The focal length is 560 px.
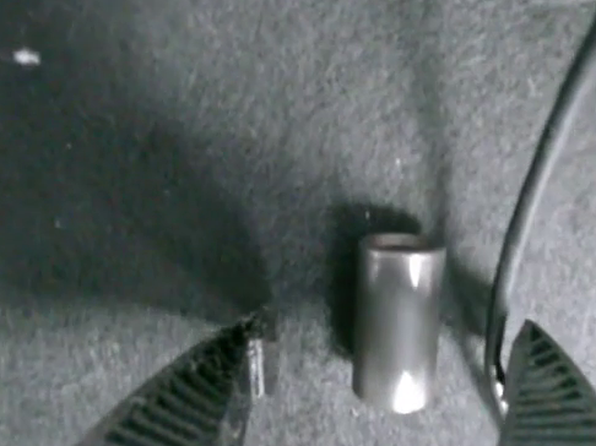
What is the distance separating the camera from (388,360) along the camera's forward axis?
0.121m

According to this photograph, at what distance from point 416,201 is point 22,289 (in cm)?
9.8

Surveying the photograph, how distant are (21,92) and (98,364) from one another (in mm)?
68

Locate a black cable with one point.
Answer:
(551, 132)

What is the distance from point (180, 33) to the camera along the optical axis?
0.406 feet

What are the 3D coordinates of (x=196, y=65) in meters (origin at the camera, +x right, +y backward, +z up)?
(-0.022, -0.125, 0.035)

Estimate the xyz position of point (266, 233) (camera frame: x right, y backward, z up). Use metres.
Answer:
(-0.007, -0.132, -0.002)

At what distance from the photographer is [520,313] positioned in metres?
0.134

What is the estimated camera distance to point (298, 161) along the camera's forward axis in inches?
5.05

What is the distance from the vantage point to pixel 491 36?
0.399 feet

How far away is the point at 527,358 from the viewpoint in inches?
4.21

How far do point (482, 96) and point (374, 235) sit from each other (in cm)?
3.9

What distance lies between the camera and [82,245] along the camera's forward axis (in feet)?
0.439

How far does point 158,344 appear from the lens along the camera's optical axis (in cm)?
13.8

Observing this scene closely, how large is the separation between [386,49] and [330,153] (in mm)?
25
